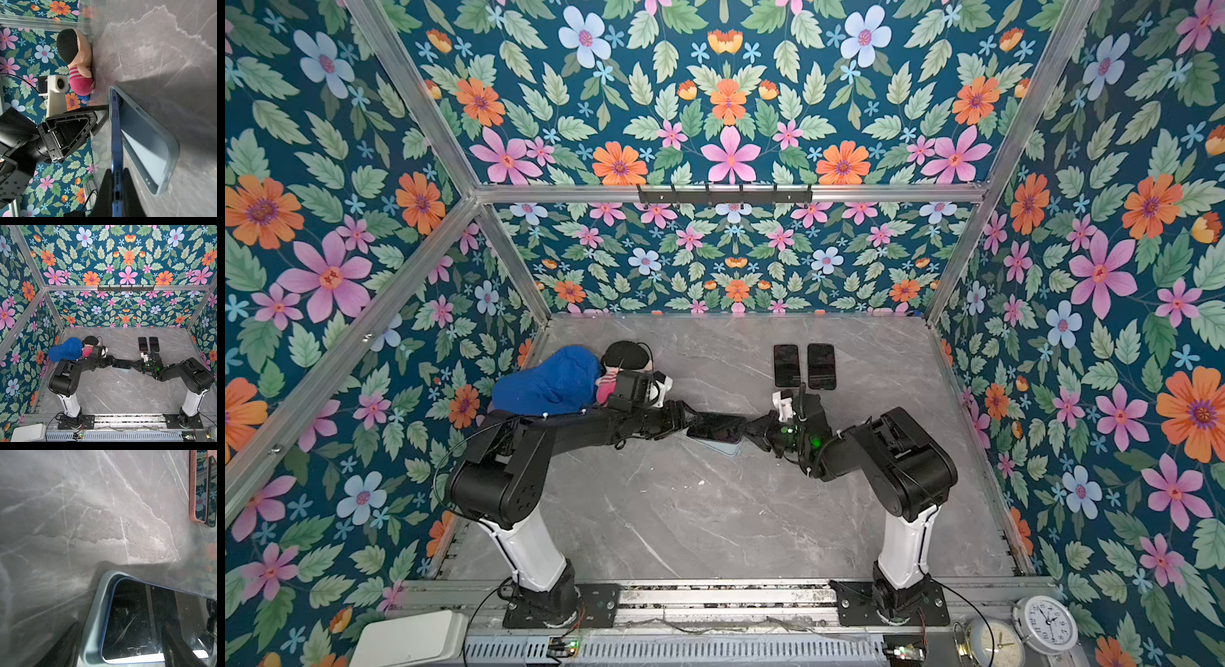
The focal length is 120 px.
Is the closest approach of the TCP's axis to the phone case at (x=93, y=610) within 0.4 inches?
no
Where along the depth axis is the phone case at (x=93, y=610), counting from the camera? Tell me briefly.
The depth is 4.0 inches.
